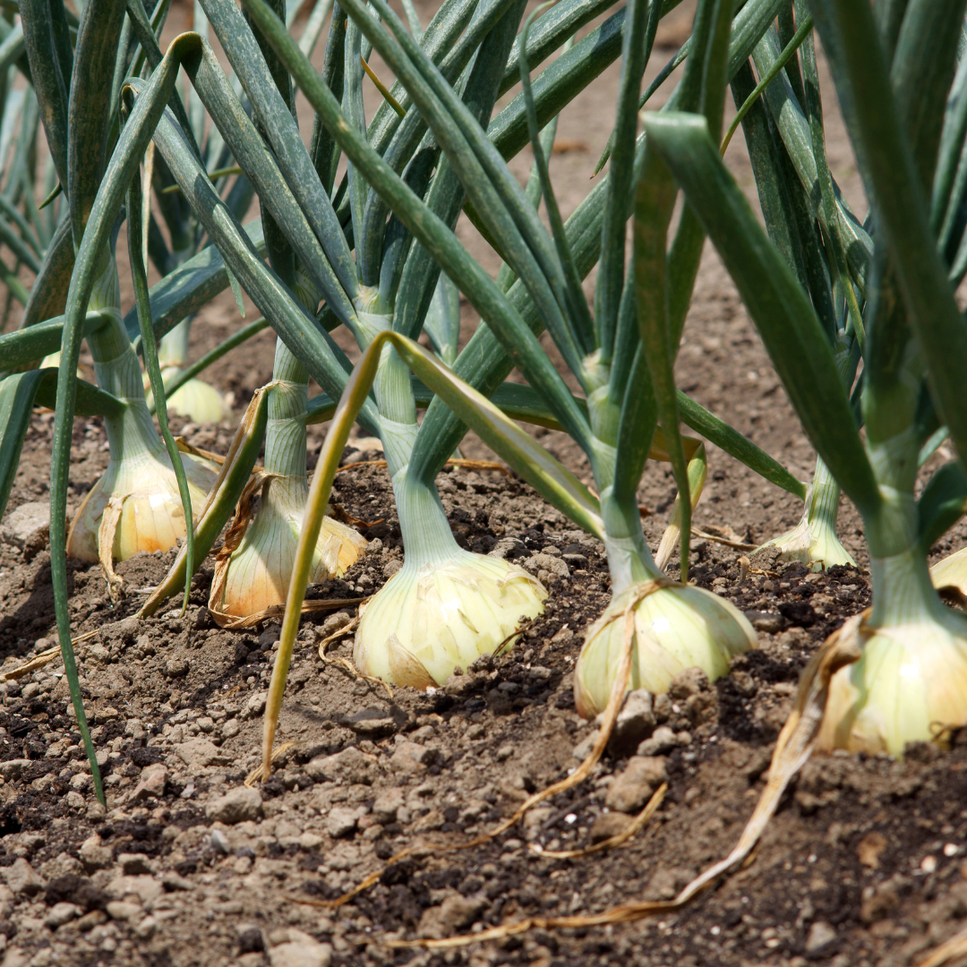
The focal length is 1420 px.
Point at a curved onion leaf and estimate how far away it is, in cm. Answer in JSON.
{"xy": [770, 298], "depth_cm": 50.7}
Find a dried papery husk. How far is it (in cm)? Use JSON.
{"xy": [742, 849], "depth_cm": 51.6}
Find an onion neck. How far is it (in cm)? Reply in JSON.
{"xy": [120, 372], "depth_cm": 92.8}
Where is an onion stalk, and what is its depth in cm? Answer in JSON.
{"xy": [434, 566], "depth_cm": 69.6}
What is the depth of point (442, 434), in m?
0.686
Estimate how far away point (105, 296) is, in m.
0.922
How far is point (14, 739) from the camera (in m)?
0.751
